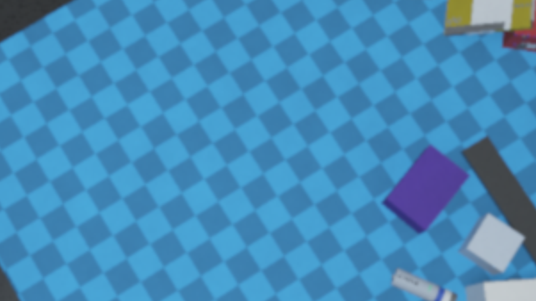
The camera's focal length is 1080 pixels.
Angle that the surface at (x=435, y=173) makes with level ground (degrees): 0
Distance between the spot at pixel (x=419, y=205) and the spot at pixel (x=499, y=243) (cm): 8.5
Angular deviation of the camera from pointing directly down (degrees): 10
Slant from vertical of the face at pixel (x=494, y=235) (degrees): 90
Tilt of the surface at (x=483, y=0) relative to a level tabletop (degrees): 42
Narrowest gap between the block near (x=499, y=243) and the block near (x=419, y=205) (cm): 3.6
